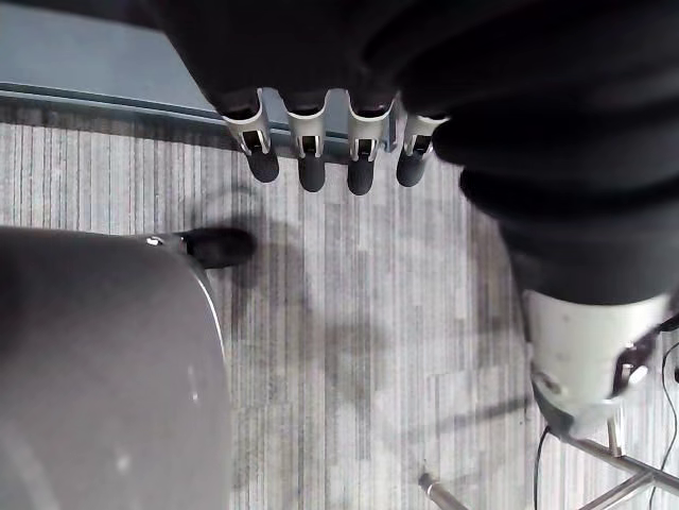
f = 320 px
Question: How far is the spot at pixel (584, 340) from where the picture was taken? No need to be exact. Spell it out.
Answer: Nine centimetres.

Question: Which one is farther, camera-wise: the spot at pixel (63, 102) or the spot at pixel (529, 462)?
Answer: The spot at pixel (529, 462).

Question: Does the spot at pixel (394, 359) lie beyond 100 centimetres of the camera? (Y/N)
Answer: N.

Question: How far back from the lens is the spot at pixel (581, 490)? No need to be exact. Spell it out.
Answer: Eighty-seven centimetres.

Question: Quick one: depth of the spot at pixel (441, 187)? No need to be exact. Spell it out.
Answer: Seventy-two centimetres.

